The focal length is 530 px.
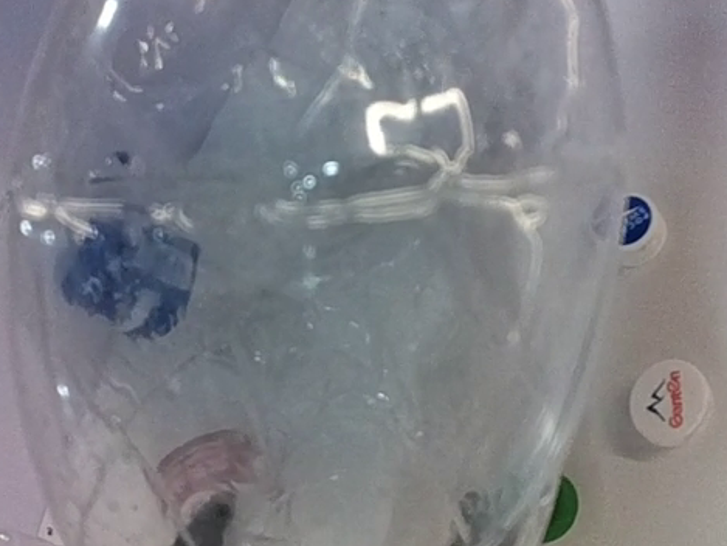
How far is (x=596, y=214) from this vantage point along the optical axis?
0.239 metres

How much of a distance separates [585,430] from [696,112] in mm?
162

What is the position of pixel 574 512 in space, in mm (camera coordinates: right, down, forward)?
(84, 96, 184)

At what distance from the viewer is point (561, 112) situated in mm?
268

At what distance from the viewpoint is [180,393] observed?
241mm

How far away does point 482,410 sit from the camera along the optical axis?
0.766 ft

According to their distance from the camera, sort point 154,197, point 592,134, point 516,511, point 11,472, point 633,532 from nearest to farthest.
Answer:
point 633,532
point 516,511
point 592,134
point 154,197
point 11,472

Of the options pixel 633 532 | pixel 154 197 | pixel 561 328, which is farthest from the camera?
pixel 154 197

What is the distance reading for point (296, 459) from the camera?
22.4 cm

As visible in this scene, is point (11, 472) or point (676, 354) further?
point (11, 472)

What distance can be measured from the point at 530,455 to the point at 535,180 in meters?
0.137

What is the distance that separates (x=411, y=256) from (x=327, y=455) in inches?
4.42

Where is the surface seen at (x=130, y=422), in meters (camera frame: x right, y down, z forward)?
(-0.111, 0.073, 0.230)

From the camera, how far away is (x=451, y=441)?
0.230 metres

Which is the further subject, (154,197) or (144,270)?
(154,197)

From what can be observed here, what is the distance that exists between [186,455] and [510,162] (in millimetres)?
220

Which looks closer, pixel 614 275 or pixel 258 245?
pixel 614 275

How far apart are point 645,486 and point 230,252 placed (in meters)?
0.234

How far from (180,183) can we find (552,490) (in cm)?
26.5

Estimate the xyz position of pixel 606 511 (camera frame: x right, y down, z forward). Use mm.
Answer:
(95, 93, 177)

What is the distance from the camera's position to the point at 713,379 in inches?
6.68

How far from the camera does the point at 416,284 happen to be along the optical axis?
0.893 ft

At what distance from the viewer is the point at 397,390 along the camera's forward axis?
0.245 m
